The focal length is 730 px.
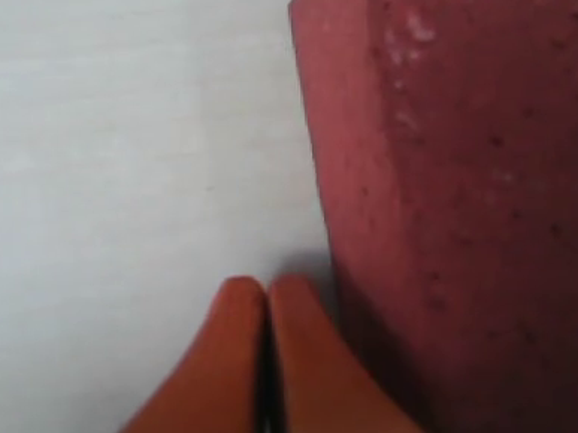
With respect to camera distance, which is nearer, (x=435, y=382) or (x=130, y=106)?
(x=435, y=382)

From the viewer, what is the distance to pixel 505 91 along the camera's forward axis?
0.289ft

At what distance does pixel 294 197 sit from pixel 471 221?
53mm

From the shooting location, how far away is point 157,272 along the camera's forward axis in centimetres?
13.4

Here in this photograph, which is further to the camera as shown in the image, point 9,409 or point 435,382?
point 9,409

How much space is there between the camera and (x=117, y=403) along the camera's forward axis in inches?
5.28

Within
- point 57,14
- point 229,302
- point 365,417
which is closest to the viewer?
point 365,417

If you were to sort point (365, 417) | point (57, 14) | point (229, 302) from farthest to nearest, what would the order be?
point (57, 14) > point (229, 302) > point (365, 417)

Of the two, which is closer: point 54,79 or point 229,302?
point 229,302

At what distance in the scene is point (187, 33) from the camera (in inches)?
5.23

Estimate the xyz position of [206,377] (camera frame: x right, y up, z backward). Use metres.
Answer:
(-0.010, -0.018, -0.087)

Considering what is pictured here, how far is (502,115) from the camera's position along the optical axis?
3.49 inches

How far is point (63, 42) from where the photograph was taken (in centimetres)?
12.9

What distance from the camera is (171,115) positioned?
0.133m

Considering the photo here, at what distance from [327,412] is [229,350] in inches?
0.70

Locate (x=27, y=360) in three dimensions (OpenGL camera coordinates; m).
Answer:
(-0.046, -0.025, -0.131)

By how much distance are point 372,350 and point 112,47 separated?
69 mm

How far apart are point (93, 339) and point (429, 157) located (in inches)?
2.90

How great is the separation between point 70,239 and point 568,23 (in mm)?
88

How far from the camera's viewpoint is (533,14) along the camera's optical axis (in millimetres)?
87

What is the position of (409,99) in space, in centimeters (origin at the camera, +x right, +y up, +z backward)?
(1.4, 1.4, -8.8)

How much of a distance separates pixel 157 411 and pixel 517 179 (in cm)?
4.9

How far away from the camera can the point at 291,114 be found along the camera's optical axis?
0.138 metres
